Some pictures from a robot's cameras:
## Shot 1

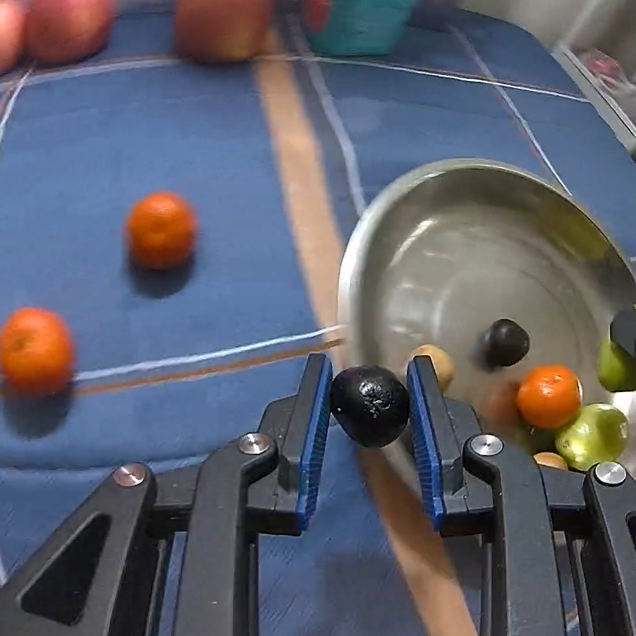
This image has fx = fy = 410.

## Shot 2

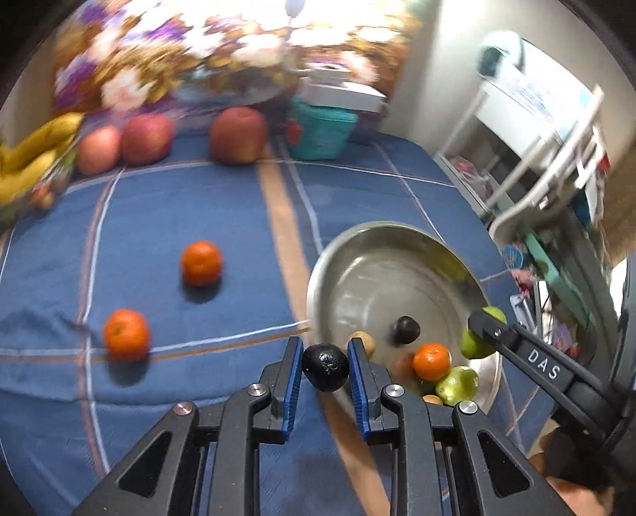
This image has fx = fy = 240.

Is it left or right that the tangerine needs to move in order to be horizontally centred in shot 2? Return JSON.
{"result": "left"}
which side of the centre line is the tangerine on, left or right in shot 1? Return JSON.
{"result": "right"}
